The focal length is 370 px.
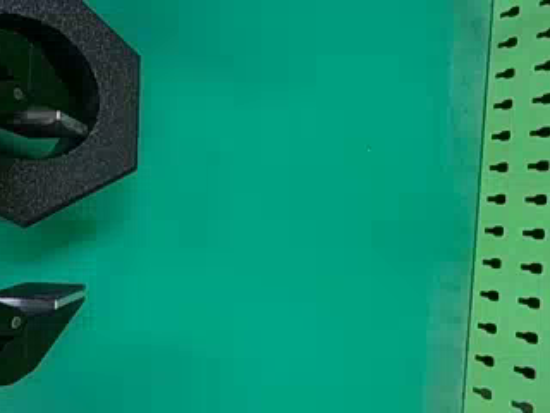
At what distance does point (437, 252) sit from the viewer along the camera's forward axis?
21.19 inches

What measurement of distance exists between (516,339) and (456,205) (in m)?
0.217

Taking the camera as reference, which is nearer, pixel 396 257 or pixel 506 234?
pixel 396 257

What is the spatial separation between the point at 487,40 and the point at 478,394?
56.7 centimetres

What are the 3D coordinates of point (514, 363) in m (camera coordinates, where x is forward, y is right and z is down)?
(0.574, 0.353, 0.233)

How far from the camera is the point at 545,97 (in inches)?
23.35

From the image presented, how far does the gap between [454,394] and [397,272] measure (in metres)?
0.277

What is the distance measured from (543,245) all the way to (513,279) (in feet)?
0.214

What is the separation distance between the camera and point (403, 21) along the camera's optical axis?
1.519 ft

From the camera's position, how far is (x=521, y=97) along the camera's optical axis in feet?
1.979

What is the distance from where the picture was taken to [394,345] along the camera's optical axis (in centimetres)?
47.5

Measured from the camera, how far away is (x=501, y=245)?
60.3cm

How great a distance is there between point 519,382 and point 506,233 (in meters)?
0.219

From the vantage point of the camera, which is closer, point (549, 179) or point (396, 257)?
point (396, 257)

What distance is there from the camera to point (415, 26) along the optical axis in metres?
0.483

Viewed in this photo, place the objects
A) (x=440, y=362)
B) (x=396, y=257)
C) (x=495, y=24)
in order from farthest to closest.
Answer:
1. (x=495, y=24)
2. (x=440, y=362)
3. (x=396, y=257)

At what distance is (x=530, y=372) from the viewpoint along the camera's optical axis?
0.574 metres

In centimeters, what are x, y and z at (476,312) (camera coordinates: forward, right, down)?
(61.5, 32.0, 16.9)

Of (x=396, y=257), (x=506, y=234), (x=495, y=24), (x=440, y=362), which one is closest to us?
(x=396, y=257)

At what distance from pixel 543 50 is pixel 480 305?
0.398 metres

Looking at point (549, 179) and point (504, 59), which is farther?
point (504, 59)

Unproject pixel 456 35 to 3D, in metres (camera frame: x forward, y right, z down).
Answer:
(0.552, 0.258, -0.245)

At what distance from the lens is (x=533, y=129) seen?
23.16 inches
